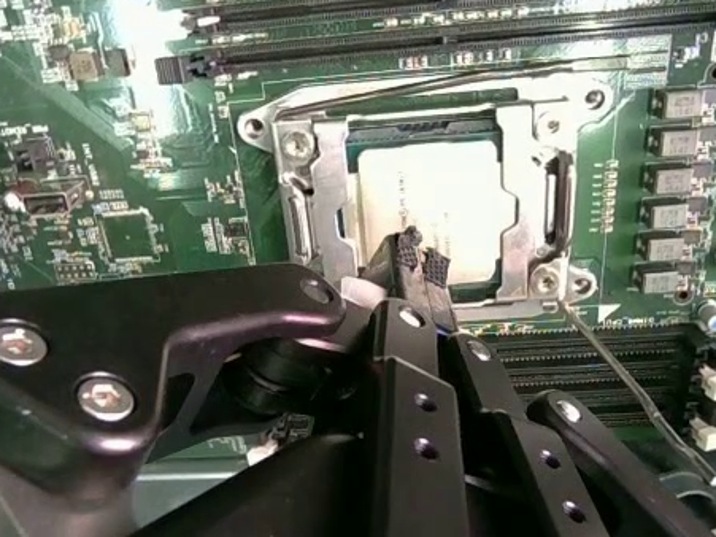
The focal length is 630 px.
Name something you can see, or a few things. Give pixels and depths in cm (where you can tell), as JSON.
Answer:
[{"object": "cpu cover", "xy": [550, 193], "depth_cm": 17.9}, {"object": "thin wire locking lever", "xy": [637, 391]}, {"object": "green circuit board", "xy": [91, 121], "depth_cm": 18.2}]

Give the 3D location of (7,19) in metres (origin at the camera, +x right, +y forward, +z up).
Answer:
(-0.095, 0.172, 0.067)

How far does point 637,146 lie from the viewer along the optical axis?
178 millimetres

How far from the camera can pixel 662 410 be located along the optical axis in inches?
8.24

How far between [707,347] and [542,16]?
0.108 meters

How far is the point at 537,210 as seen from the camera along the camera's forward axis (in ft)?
0.589

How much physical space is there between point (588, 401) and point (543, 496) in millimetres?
138

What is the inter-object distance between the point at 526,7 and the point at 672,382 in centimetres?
12.7

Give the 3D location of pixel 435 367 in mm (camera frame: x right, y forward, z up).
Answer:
(14, 112, -18)

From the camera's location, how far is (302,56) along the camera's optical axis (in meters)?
0.170

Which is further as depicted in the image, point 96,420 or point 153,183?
point 153,183

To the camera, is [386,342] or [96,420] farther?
[386,342]

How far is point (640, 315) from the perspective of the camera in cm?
19.9

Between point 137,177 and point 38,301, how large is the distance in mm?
117

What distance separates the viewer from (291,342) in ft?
0.350

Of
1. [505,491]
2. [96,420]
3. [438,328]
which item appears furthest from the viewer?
[438,328]

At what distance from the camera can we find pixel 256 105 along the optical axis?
17.8cm

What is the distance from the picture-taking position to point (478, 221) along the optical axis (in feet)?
0.594
